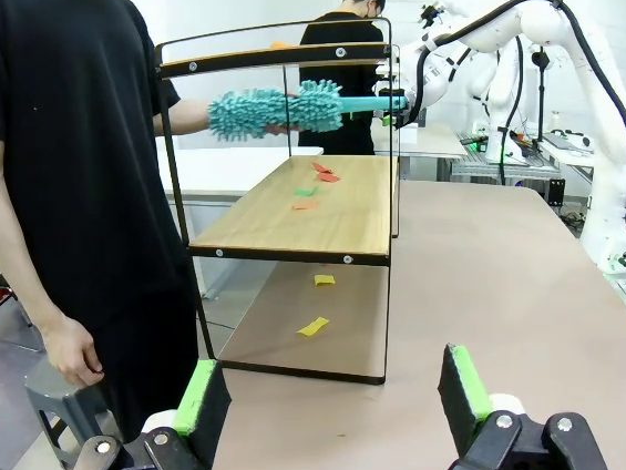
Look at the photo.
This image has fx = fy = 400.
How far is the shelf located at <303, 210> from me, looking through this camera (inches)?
18.2 inches

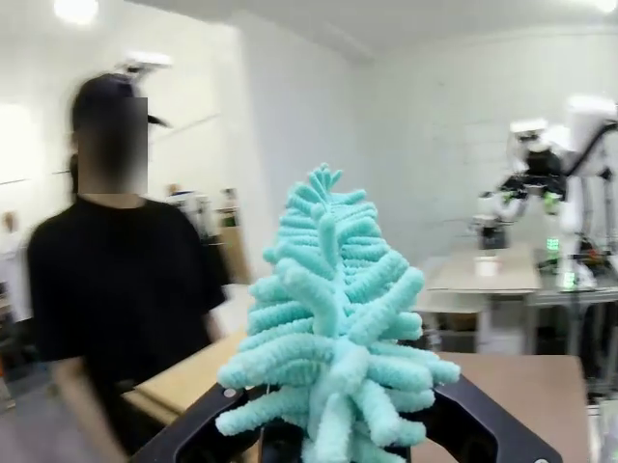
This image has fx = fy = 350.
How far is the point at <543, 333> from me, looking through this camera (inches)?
77.2 inches

